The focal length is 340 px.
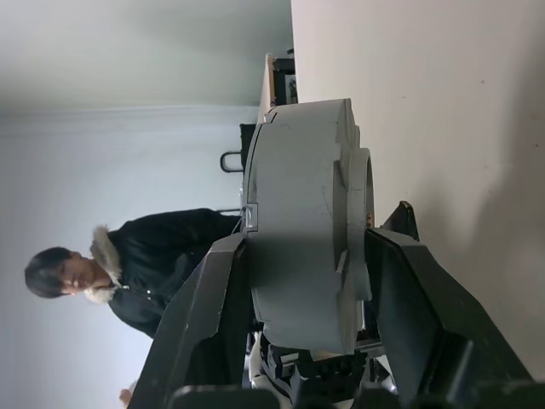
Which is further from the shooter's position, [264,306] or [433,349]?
[264,306]

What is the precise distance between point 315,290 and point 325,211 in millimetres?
21

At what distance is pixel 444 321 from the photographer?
6.0cm

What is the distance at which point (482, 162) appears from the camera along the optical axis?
6.65 inches

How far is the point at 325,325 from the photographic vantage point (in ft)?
0.298

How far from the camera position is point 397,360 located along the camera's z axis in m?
0.074

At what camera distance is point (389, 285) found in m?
0.079

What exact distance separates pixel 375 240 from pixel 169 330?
0.177 feet

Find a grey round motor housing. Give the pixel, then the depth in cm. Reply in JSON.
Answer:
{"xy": [302, 247], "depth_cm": 8.6}

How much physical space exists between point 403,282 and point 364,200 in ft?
0.089

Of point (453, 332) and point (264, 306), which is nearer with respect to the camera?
point (453, 332)

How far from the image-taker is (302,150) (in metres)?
0.091

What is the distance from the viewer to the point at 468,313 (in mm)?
61

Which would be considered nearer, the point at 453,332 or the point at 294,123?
the point at 453,332

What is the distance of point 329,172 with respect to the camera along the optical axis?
8.6cm

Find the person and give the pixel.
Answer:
(129, 268)

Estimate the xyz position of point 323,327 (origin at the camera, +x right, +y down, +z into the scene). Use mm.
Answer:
(15, 34, 91)

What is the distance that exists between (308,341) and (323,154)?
5.3 centimetres

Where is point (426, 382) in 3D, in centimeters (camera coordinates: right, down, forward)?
(3.1, 3.5, 6.5)
